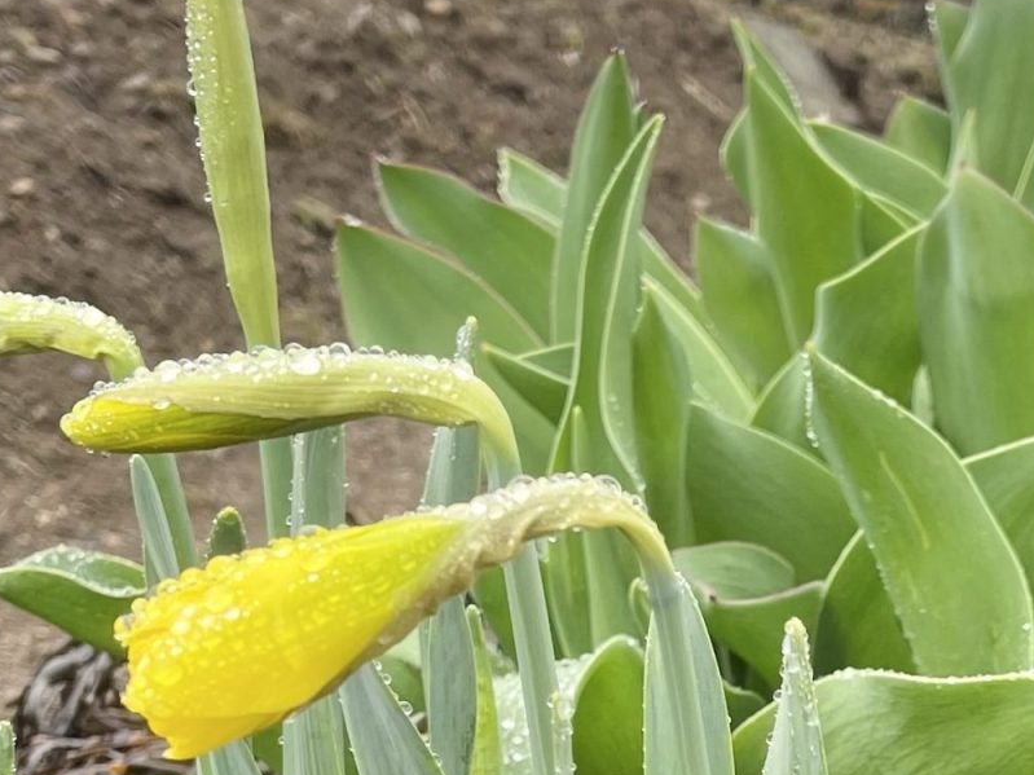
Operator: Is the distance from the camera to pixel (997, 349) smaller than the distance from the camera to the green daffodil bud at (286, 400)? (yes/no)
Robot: no
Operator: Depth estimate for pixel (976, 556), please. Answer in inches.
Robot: 31.6 inches
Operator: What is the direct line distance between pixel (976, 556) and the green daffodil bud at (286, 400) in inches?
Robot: 12.9 inches
